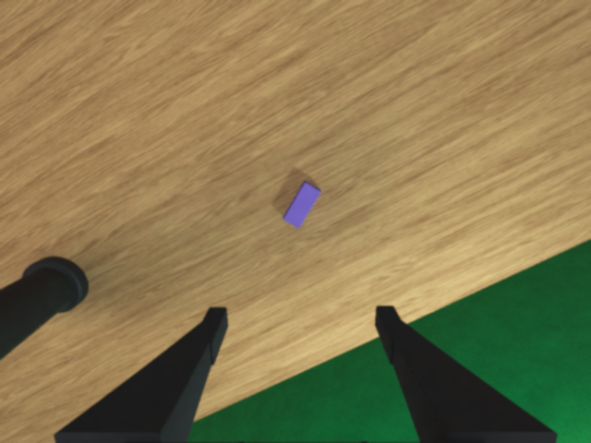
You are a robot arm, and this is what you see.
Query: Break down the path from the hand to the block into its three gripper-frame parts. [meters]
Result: right 0.002 m / up 0.001 m / forward 0.280 m
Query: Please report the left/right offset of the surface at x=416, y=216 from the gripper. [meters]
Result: right 0.178 m
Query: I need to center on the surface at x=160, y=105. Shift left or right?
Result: left
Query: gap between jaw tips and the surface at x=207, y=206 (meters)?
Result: 0.325 m
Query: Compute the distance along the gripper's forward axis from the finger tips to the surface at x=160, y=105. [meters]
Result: 0.291 m
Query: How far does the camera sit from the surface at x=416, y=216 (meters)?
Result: 0.466 m
